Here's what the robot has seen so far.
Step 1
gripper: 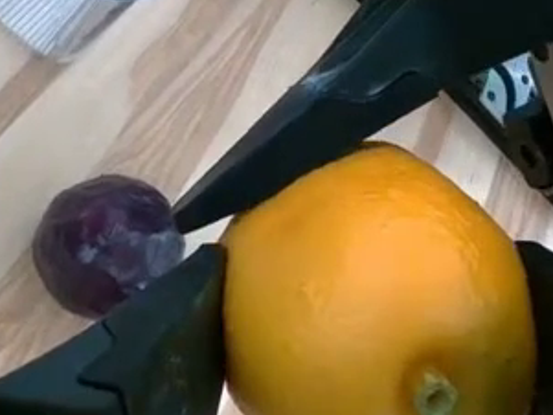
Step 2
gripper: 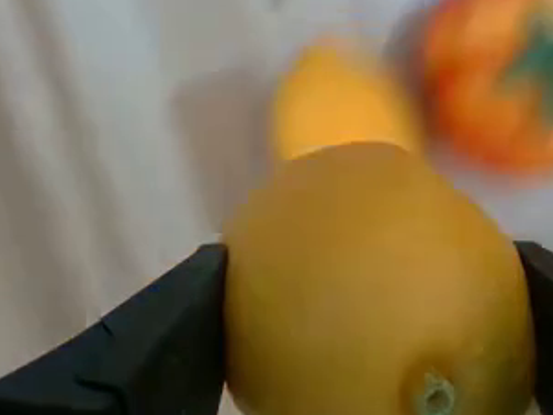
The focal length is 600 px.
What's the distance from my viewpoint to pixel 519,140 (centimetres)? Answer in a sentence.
The z-distance from the camera to pixel 519,140 is 18.9 centimetres.
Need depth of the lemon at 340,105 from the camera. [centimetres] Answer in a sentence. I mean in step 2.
The camera sees the lemon at 340,105 at a depth of 19.6 centimetres.
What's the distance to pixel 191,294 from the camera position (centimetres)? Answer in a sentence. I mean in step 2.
The image puts pixel 191,294 at a depth of 8.6 centimetres.
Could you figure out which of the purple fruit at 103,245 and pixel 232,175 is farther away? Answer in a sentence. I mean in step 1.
From the camera's viewpoint, the farther of the purple fruit at 103,245 and pixel 232,175 is the purple fruit at 103,245.
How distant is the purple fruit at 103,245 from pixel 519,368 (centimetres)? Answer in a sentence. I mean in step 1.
A straight line from pixel 519,368 to the purple fruit at 103,245 would be 20.7 centimetres long.
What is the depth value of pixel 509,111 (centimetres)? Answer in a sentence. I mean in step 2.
Seen from the camera, pixel 509,111 lies at a depth of 18.6 centimetres.
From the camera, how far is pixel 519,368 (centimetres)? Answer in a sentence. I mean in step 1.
The image puts pixel 519,368 at a depth of 8.8 centimetres.
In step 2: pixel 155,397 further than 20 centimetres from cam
No
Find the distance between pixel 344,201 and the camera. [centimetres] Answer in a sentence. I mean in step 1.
Pixel 344,201 sits 9.2 centimetres from the camera.
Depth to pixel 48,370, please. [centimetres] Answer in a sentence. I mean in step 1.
Relative to the camera, pixel 48,370 sits at a depth of 6.6 centimetres.
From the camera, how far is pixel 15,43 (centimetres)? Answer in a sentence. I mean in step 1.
The distance from the camera to pixel 15,43 is 31.5 centimetres.
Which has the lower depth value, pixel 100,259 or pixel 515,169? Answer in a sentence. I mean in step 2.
Depth-wise, of pixel 100,259 and pixel 515,169, the nearer is pixel 515,169.
